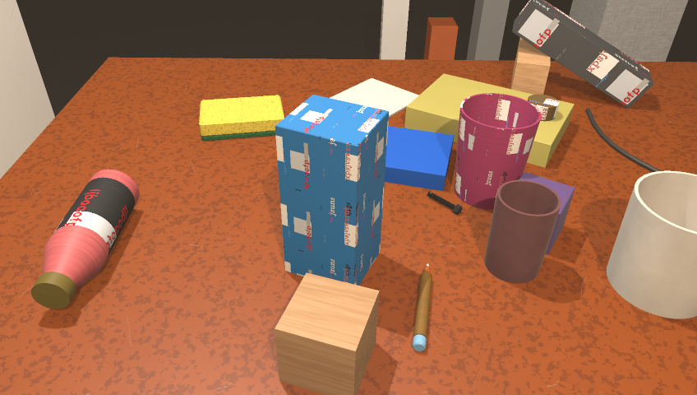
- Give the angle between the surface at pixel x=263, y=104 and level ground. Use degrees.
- Approx. 0 deg.
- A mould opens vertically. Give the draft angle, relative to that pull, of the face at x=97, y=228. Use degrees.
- Approx. 44 deg.
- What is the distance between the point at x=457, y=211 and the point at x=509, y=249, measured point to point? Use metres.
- Approx. 0.11 m.
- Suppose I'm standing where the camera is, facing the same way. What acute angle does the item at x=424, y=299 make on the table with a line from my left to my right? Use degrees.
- Approx. 79 deg.
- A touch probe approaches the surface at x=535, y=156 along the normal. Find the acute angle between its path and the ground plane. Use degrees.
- Approx. 0 deg.
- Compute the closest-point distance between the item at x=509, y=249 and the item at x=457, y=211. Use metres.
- Approx. 0.06 m.
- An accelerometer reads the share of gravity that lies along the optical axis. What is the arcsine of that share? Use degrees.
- Approx. 36 deg.
